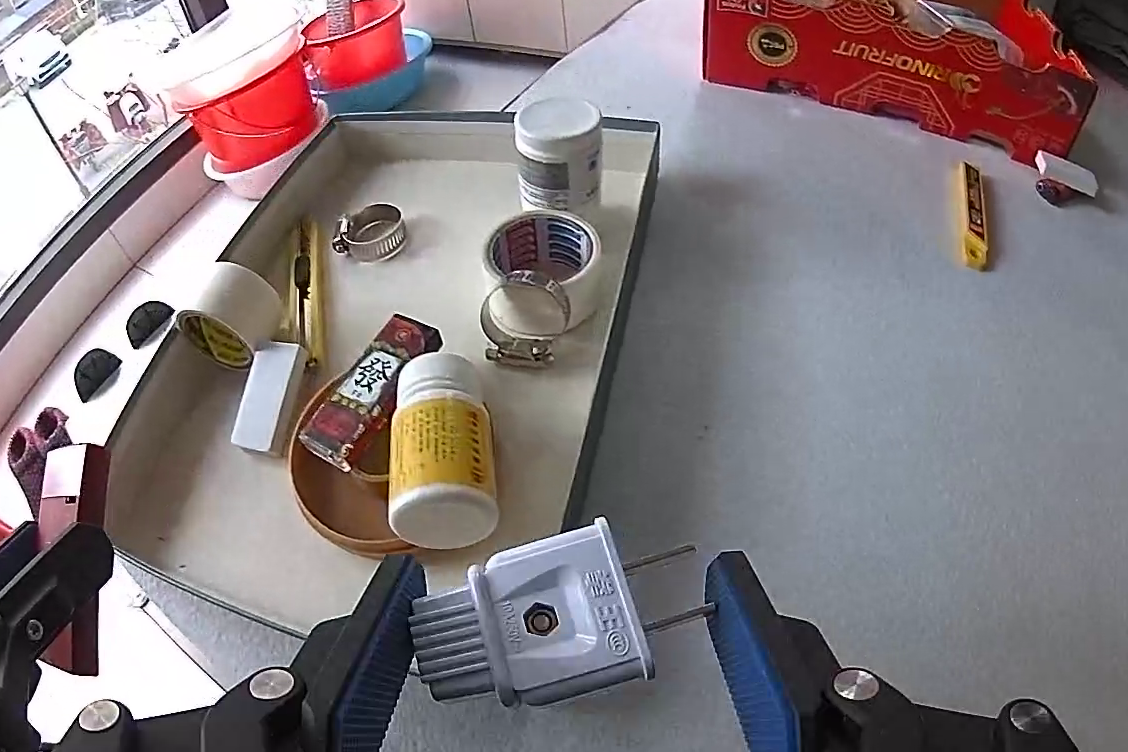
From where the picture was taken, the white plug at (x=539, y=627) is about 4.1 inches away.
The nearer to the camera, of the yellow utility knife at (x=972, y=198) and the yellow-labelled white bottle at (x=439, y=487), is the yellow-labelled white bottle.
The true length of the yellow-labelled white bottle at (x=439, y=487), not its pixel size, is 2.7 inches.
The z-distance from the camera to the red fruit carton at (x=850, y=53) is 13.2 inches.
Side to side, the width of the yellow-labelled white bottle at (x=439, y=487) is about 1.3 inches.
